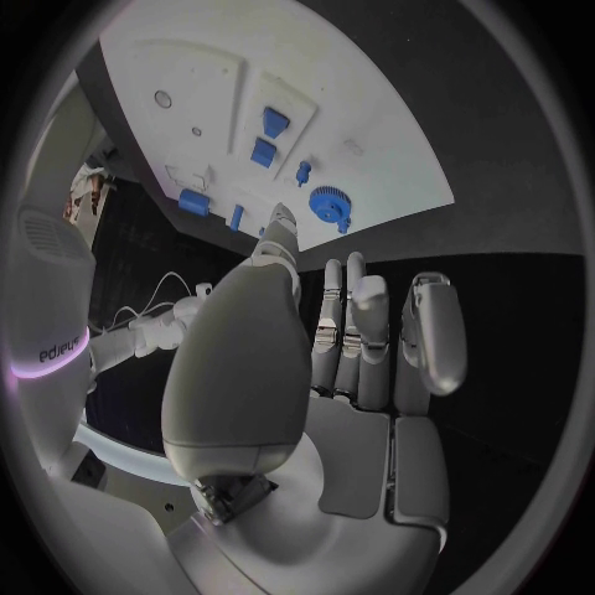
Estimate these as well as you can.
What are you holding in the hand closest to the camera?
I'm not holding anything in that hand.
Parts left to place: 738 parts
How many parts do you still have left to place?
I have 738 parts left to place.
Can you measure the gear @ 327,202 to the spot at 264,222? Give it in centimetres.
15.0
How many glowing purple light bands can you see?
One band
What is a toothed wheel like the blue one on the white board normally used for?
Transmitting rotation between parts
